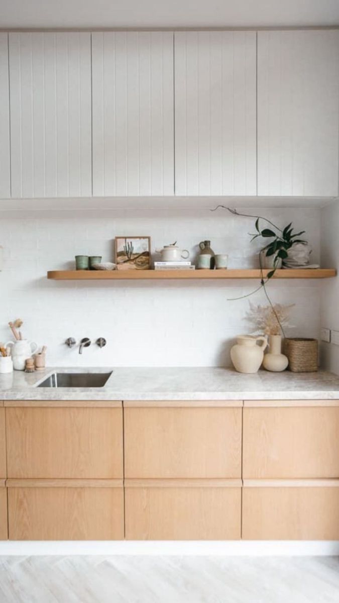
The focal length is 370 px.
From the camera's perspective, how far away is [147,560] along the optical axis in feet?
6.37

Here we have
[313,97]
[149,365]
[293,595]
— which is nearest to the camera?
[293,595]

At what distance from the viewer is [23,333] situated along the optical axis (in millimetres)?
2539

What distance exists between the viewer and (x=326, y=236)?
238 cm

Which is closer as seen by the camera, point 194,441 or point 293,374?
point 194,441

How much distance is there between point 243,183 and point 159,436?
145 cm

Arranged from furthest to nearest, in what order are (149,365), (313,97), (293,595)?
1. (149,365)
2. (313,97)
3. (293,595)

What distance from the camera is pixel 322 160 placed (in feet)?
6.79

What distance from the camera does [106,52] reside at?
2033mm

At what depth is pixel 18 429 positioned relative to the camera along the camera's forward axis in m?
1.92

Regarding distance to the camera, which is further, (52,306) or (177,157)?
(52,306)

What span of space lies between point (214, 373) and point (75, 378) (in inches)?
36.0

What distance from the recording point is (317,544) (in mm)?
1976

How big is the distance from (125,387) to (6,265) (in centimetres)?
125

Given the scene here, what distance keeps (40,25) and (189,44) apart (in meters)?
0.83

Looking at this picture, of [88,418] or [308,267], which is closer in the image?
[88,418]

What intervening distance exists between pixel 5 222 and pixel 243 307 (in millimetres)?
1730

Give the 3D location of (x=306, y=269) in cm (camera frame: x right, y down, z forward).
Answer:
(84, -20, 226)

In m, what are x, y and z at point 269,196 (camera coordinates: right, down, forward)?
(0.57, -0.60, 2.11)

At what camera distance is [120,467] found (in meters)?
1.92

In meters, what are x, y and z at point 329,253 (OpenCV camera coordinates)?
(1.01, -0.31, 2.34)

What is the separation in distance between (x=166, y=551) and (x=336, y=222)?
2.10 meters

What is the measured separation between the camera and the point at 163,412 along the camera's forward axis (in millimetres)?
1909
